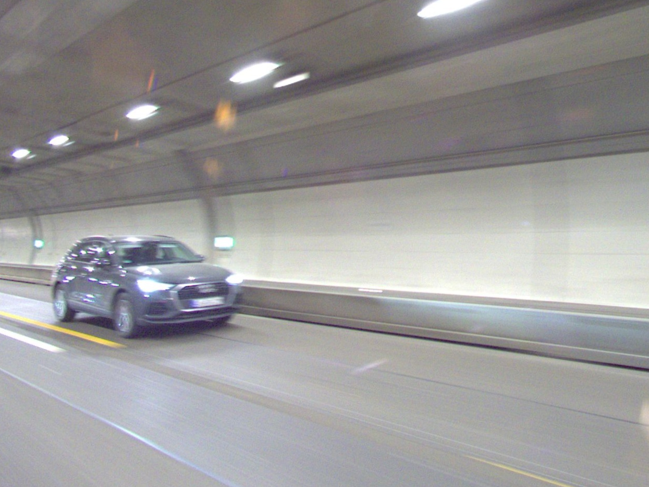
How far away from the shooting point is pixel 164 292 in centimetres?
993

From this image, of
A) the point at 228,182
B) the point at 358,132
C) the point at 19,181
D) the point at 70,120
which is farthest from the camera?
the point at 19,181

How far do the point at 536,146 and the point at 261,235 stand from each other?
10.3 meters

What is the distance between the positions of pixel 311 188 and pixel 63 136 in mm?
8833

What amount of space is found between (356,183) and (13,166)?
1927 centimetres

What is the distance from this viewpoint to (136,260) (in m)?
10.6

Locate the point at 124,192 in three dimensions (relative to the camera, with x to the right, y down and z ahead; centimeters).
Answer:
(-894, -225, 2462)

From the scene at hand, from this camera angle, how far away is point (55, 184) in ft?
95.6

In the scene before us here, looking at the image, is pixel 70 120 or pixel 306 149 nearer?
pixel 306 149

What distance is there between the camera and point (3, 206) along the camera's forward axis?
37.0 m

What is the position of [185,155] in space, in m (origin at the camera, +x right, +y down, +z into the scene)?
(-5.02, -3.15, 19.63)

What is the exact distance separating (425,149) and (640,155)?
489cm

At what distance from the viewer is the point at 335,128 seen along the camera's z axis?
46.4 ft

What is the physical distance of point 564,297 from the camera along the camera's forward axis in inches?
411

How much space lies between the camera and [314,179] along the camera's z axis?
15881 mm

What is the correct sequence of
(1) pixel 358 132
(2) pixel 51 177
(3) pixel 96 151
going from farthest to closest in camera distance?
(2) pixel 51 177 > (3) pixel 96 151 > (1) pixel 358 132

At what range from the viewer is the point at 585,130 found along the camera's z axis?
9918 mm

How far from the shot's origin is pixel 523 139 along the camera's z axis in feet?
35.7

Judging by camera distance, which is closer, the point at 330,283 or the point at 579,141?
the point at 579,141

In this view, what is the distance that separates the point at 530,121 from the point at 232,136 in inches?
385

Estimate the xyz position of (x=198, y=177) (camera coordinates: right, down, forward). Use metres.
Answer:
(-4.63, -2.41, 20.01)

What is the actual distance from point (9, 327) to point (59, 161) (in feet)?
51.8

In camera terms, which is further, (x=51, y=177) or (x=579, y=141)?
(x=51, y=177)
